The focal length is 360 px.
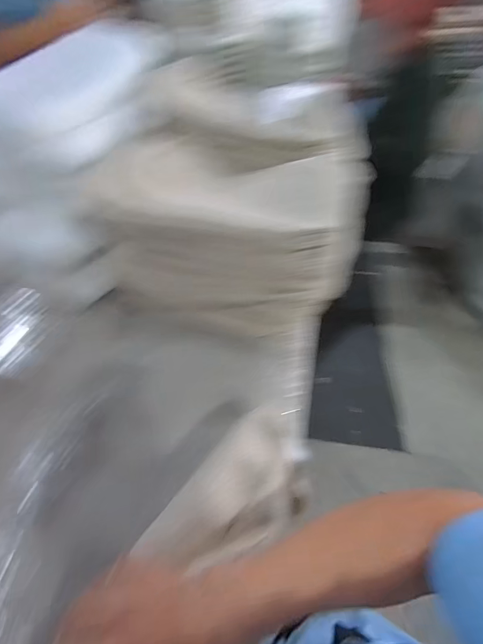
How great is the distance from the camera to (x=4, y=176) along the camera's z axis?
73.3 centimetres

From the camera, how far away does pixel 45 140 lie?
751mm

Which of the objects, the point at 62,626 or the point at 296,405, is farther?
the point at 296,405

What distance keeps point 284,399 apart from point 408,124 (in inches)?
50.35

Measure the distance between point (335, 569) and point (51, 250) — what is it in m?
0.841

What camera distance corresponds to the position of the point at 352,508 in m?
0.320

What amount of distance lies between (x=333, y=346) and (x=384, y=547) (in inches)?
58.33

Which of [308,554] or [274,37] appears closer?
[308,554]

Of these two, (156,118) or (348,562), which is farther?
(156,118)

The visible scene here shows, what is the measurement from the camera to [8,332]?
2.781 ft

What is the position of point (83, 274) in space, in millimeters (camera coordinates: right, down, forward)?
(-397, -119, 893)

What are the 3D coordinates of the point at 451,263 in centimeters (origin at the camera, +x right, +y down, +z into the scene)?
(102.1, -28.4, 175.0)

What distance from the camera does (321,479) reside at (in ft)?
4.678

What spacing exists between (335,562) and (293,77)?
2.198 meters

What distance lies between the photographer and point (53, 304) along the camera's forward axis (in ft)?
2.884

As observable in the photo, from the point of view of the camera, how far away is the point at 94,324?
3.088 feet

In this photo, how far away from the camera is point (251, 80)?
1.703 meters

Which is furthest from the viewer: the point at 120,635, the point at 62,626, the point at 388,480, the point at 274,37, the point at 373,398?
the point at 274,37

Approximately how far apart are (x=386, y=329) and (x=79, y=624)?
1.605 m

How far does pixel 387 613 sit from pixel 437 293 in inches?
65.03

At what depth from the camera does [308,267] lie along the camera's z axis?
697 millimetres

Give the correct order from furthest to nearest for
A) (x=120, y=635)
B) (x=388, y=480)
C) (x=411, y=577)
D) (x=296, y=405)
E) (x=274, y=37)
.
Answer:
1. (x=274, y=37)
2. (x=388, y=480)
3. (x=296, y=405)
4. (x=120, y=635)
5. (x=411, y=577)

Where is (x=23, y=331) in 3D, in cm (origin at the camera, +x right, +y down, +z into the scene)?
(-52.3, 2.2, 85.5)
